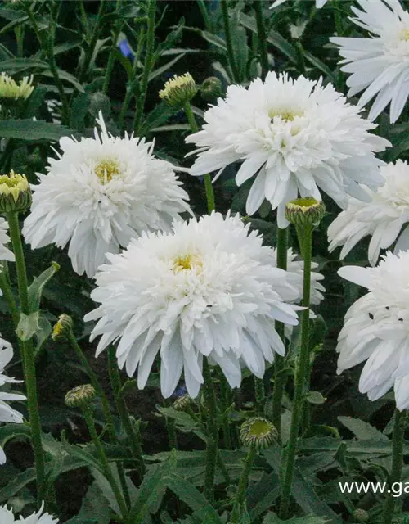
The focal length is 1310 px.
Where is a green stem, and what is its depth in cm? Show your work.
Position in the image: (299, 375)
Edges: (285, 517), (312, 228)
Span in pixels = sqrt((312 - 285)^2 + (517 - 228)^2) = 290 px
Real span ≈ 14.5 cm
Depth = focal length * real span / span in pixels = 1310 * 14.5 / 290 = 65.5 cm
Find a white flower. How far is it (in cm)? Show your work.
Position in the image: (193, 303)
Edges: (85, 318), (293, 288)
Span in pixels = sqrt((293 - 85)^2 + (318 - 288)^2) = 210 px
Real span ≈ 10.1 cm
Depth = focal length * real span / span in pixels = 1310 * 10.1 / 210 = 63.0 cm
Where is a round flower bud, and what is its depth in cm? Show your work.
Position in the image: (305, 211)
Edges: (285, 212), (325, 210)
Span in pixels = sqrt((325 - 285)^2 + (212 - 210)^2) = 40 px
Real span ≈ 1.9 cm
Depth = focal length * real span / span in pixels = 1310 * 1.9 / 40 = 62.2 cm
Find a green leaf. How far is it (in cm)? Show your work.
Position in the image: (193, 499)
Edges: (168, 476), (222, 523)
Span in pixels = sqrt((222 - 168)^2 + (523 - 476)^2) = 72 px
Real span ≈ 3.6 cm
Depth = focal length * real span / span in pixels = 1310 * 3.6 / 72 = 65.5 cm
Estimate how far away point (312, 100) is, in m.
0.702
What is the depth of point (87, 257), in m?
0.735
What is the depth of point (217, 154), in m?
0.692
